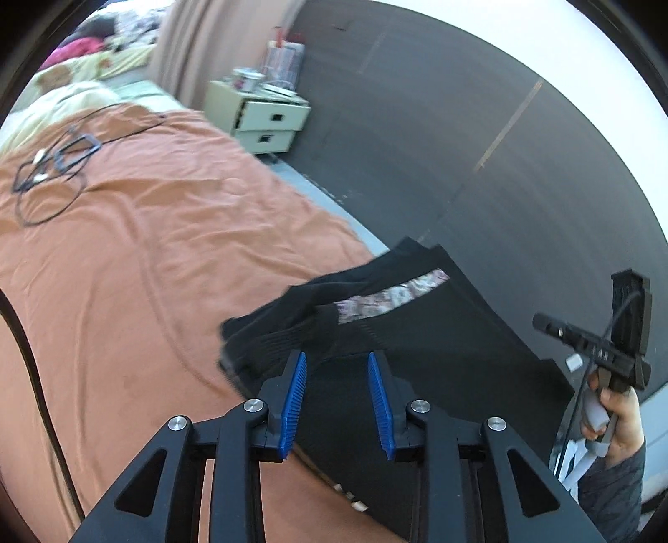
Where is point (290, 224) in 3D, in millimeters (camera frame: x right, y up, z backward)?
(-64, 90, -352)

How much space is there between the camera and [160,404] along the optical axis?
0.15 meters

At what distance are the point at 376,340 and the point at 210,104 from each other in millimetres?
1275

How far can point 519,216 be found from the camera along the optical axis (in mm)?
795

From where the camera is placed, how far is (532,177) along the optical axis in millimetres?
695

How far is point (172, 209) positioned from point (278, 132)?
1.03 metres

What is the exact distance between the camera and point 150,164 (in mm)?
301

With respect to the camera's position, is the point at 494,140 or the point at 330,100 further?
the point at 330,100

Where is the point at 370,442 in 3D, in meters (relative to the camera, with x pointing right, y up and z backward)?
(0.023, -0.106, -0.153)

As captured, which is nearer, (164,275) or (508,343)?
(164,275)

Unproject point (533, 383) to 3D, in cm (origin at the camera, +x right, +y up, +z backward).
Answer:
(24.5, -11.8, -23.3)

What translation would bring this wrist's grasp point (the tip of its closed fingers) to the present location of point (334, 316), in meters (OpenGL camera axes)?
(-0.001, 0.013, -0.069)

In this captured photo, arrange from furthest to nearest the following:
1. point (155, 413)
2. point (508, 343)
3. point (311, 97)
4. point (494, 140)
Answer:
point (311, 97)
point (494, 140)
point (508, 343)
point (155, 413)

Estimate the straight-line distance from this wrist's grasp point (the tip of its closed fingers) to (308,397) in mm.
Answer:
56

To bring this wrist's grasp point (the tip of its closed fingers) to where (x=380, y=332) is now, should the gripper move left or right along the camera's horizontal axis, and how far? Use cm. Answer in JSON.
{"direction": "right", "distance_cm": 3.8}

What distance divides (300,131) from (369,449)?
1.40 meters

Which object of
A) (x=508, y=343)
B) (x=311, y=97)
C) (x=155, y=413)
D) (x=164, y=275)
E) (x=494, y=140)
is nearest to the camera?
(x=155, y=413)

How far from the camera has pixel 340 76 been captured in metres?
0.91

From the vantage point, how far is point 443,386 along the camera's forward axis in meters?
0.21

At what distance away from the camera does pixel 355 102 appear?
3.106ft

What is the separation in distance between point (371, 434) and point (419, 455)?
0.11m

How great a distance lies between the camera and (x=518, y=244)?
84.3 centimetres

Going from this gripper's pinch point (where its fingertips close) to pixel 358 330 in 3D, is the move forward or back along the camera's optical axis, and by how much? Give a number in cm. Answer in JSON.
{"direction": "forward", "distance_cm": 7.6}

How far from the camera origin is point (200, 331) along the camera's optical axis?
0.21 m

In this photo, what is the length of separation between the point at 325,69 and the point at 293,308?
1.31 m

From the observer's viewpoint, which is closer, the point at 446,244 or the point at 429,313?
the point at 429,313

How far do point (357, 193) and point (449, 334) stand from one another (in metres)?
1.06
